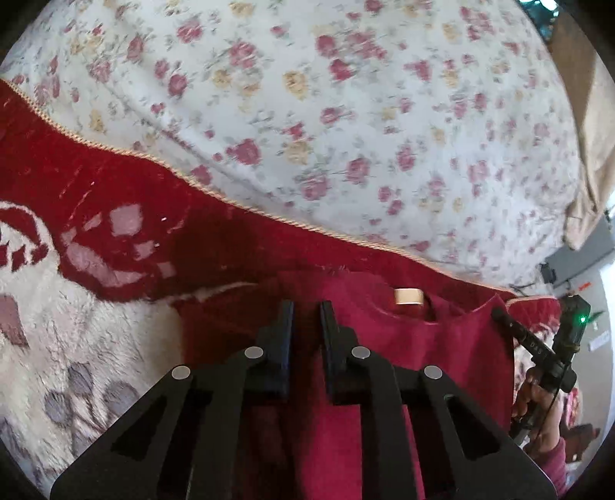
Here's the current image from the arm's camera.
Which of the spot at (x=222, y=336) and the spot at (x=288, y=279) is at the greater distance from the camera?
the spot at (x=288, y=279)
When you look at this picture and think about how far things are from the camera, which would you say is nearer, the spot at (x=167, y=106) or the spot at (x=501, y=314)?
the spot at (x=167, y=106)
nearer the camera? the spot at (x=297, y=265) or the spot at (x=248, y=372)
the spot at (x=248, y=372)
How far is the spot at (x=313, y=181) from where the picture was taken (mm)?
224 millimetres
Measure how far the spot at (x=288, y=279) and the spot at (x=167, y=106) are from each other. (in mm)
185 millimetres
